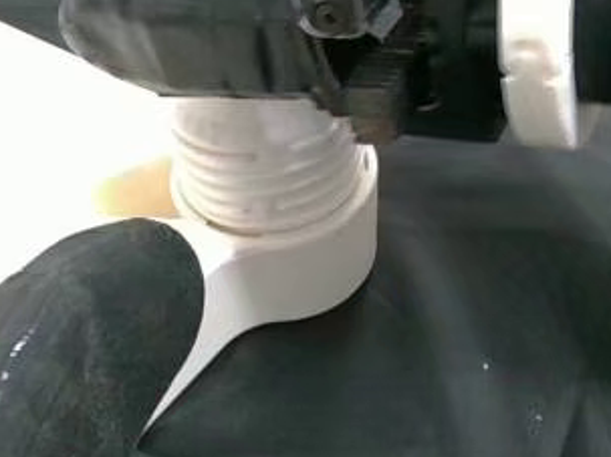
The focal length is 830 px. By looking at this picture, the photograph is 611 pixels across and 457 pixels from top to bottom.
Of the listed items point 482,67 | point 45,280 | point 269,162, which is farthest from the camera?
point 269,162

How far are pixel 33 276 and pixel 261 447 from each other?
0.489 ft

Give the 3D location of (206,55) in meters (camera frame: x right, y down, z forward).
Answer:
(-0.018, -0.032, 0.149)

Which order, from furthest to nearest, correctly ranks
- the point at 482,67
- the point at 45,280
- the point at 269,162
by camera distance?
the point at 269,162 → the point at 482,67 → the point at 45,280

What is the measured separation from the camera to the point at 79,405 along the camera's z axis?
0.233ft

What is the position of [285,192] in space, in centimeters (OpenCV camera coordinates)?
(-0.5, -0.9, 20.3)

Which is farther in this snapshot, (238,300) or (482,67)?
(238,300)

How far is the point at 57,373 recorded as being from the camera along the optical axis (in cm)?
6.9

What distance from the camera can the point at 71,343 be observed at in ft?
0.237

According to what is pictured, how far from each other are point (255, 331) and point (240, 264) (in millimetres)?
33

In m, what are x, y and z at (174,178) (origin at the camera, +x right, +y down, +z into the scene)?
(-0.035, -0.014, 0.221)

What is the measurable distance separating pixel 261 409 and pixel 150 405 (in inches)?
5.40

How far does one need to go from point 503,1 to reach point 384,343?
13.2cm

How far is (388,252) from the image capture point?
0.834ft

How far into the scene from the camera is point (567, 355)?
8.71 inches

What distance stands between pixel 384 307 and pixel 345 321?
0.012 m

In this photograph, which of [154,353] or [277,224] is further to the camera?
[277,224]

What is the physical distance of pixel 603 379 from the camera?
214 mm

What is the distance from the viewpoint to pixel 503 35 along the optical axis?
0.393 ft

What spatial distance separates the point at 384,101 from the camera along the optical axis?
133mm

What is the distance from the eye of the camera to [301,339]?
9.34 inches

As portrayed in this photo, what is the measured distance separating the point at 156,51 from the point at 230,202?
0.059 m

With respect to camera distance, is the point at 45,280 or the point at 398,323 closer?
the point at 45,280
